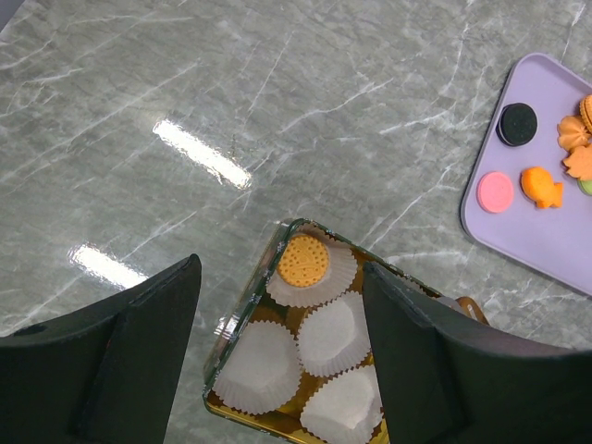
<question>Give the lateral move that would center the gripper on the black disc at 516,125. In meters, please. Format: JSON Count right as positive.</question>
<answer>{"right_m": 0.242}</answer>
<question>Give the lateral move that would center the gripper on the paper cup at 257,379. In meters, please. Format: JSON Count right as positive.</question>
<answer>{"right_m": -0.027}</answer>
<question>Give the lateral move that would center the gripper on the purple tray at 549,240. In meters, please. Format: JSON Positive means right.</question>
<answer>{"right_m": 0.300}</answer>
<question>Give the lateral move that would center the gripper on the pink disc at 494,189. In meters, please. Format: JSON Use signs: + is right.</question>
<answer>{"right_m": 0.219}</answer>
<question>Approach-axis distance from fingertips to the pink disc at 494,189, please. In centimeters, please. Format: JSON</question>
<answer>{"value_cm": 19.8}</answer>
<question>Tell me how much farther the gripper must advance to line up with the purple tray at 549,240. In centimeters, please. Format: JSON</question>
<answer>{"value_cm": 17.4}</answer>
